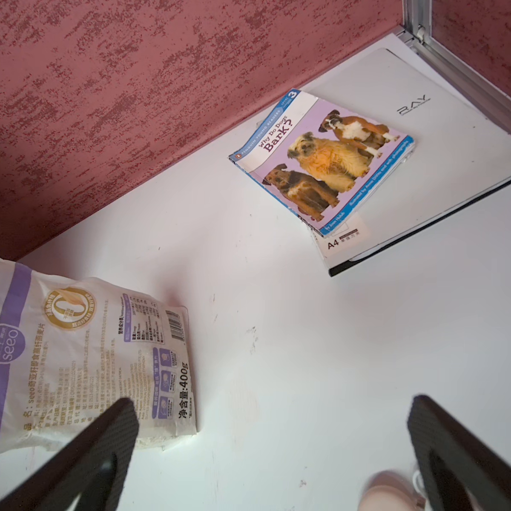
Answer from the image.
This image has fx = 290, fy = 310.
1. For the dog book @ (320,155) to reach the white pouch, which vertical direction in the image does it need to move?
down
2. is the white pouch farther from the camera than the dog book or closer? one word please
closer
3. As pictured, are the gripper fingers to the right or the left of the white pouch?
right
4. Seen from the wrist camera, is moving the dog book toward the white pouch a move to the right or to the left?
left
